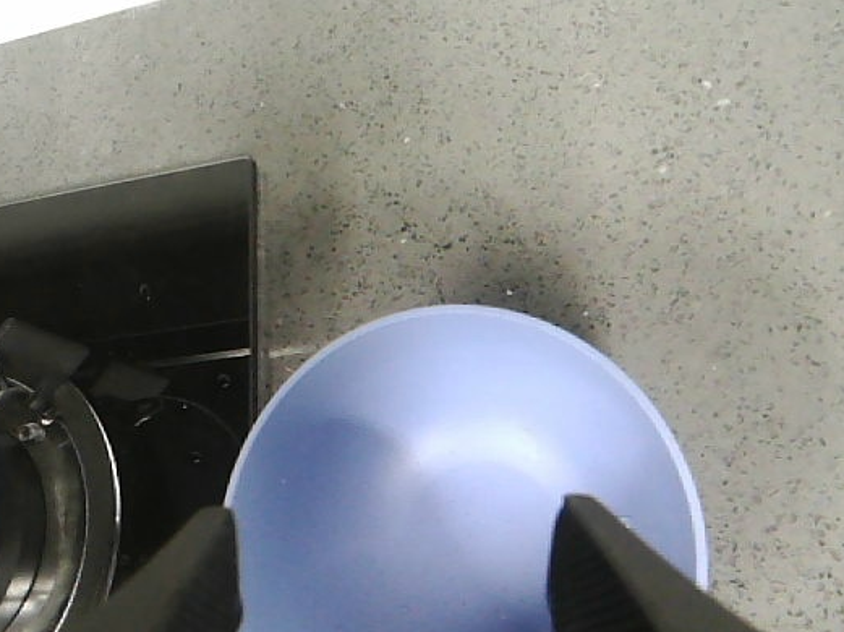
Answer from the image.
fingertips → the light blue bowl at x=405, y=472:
193 millimeters
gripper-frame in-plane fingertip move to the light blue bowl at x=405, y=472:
right: 4 millimeters; down: 85 millimeters
